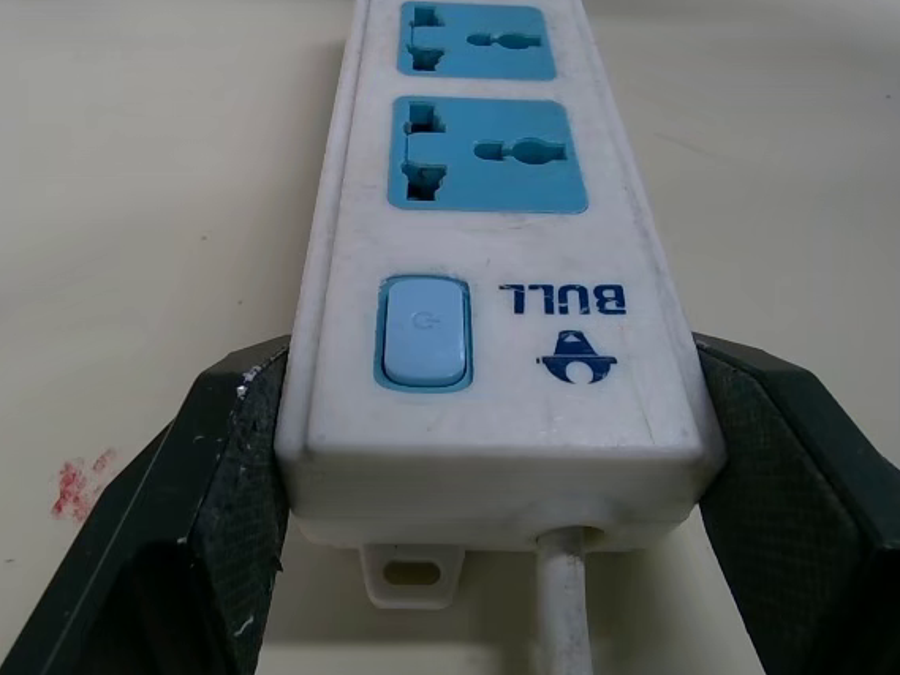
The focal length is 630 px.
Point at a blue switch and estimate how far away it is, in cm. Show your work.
Location: (424, 335)
Edge pixels: (380, 334), (467, 334)
Apparent size = 467 − 380 = 87 px
Real size ≈ 1.2 cm
Depth = focal length × real size / apparent size = 630 × 1.2 / 87 = 8.7 cm
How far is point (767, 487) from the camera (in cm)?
6.9
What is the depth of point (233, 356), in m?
0.081
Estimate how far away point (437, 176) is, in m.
0.109
